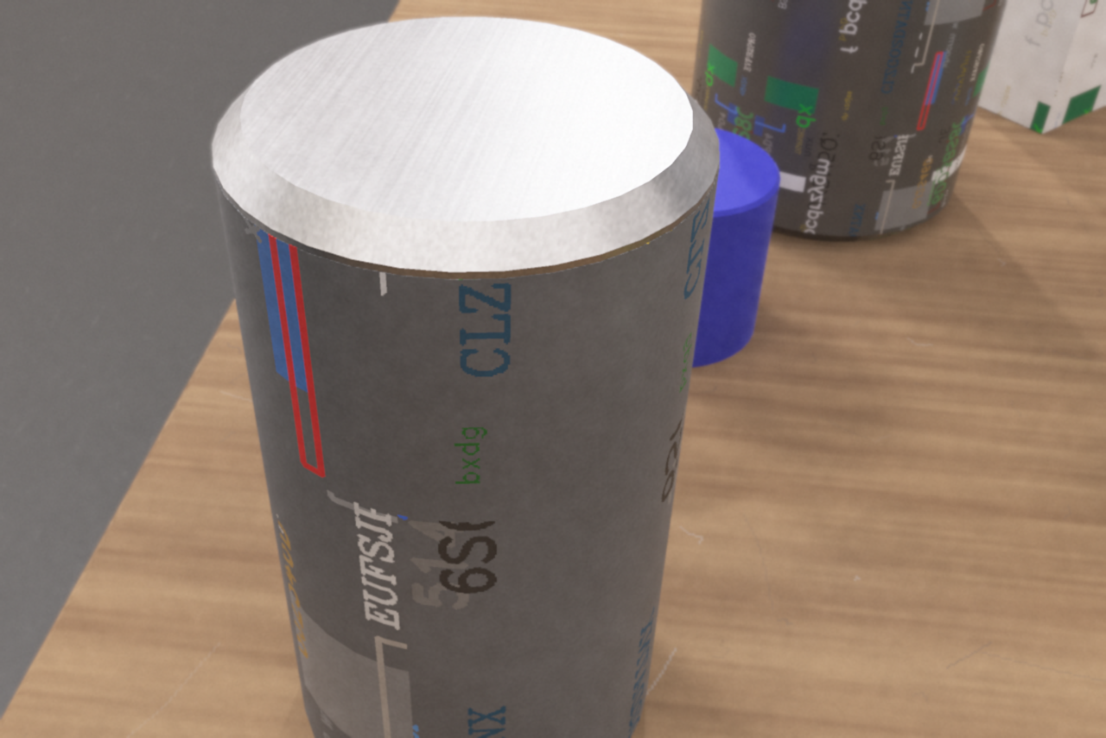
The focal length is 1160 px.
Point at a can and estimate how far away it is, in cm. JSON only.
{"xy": [469, 365], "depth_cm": 13.5}
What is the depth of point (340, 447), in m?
0.148
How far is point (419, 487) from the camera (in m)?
0.148
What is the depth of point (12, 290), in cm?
149.0
